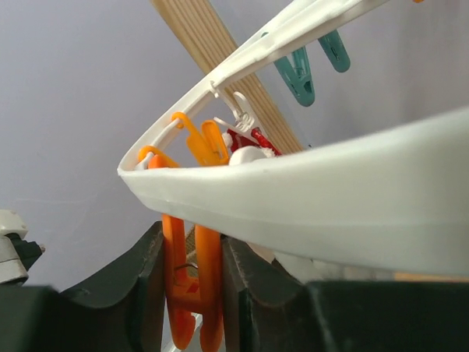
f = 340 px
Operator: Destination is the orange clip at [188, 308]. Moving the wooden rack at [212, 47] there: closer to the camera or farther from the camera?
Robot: closer
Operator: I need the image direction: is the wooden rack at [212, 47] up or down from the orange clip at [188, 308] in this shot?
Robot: up
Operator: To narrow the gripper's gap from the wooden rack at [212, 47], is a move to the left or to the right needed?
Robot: right
